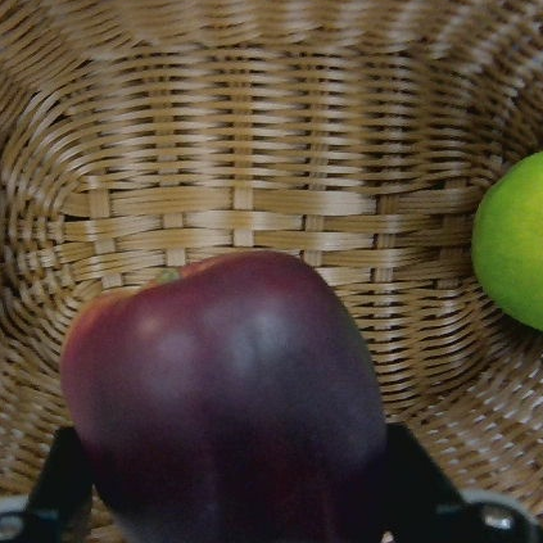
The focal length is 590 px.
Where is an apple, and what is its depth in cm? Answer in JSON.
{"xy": [222, 392], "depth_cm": 12.5}
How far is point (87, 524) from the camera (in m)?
0.146
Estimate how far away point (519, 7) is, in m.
0.235
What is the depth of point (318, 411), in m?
0.125
